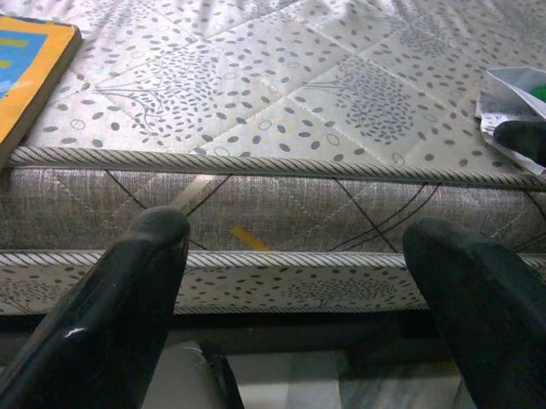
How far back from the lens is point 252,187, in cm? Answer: around 22.8 centimetres
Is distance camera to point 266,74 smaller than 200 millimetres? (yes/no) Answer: no
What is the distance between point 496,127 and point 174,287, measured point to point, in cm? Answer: around 26.3 centimetres
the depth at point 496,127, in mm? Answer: around 254 millimetres
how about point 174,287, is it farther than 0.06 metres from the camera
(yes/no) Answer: yes
